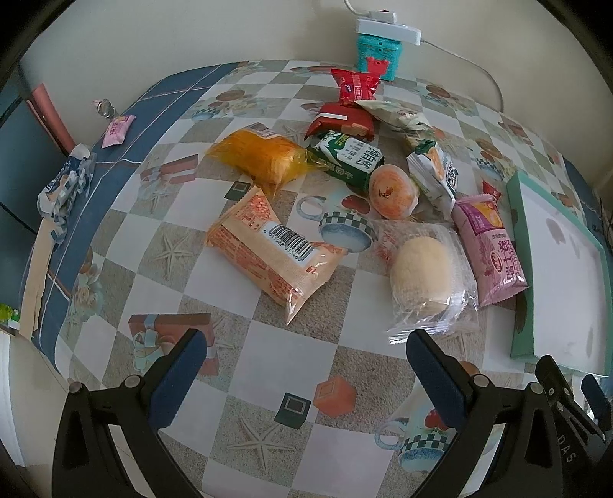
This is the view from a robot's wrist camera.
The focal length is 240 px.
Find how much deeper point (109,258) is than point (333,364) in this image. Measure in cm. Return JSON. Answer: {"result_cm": 4.2}
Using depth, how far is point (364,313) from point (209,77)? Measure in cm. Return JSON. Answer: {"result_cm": 55.5}
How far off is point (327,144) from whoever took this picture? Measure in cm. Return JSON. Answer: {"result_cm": 20.8}
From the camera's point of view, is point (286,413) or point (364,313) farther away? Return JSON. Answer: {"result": "point (364,313)"}
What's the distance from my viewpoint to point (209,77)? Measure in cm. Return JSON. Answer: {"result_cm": 36.8}
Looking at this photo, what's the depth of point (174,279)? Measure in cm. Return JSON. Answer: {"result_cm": 18.8}
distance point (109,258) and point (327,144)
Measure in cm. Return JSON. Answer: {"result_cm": 26.9}
